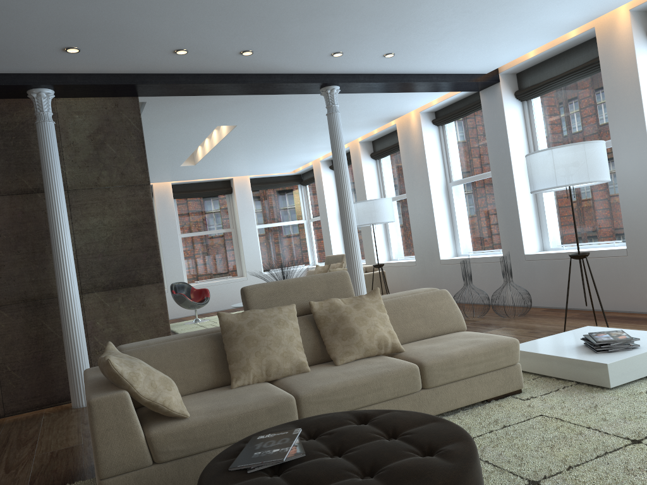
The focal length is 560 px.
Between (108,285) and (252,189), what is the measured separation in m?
8.17

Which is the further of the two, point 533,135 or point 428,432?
point 533,135

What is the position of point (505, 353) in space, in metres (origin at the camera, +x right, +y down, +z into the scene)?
(1.15, 0.70, 3.54)

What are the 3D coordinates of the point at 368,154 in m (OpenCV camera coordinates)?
(0.85, -1.68, 10.69)

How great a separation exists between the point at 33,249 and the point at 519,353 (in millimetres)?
4337

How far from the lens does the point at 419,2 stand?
15.0 ft

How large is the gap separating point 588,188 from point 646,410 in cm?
406

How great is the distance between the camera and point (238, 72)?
5687 millimetres

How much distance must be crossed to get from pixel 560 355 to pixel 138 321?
12.7 ft

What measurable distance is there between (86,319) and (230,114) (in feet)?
10.6

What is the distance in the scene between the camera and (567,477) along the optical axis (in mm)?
2372

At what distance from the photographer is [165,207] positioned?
12387 mm

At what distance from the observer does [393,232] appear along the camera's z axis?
414 inches

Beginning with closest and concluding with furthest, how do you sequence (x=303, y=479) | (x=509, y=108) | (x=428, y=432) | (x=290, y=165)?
1. (x=303, y=479)
2. (x=428, y=432)
3. (x=509, y=108)
4. (x=290, y=165)

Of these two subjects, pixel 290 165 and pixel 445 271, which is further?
pixel 290 165

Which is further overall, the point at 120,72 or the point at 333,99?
the point at 333,99

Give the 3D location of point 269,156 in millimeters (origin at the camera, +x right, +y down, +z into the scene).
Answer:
(-1041, -1662, 10800)

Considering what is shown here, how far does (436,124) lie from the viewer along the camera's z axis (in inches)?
348

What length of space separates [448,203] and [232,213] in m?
6.09

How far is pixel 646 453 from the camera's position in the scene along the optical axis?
250 cm

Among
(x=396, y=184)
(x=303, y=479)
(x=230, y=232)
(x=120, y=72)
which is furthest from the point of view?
(x=230, y=232)

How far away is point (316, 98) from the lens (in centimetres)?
710

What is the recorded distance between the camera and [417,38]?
542 cm
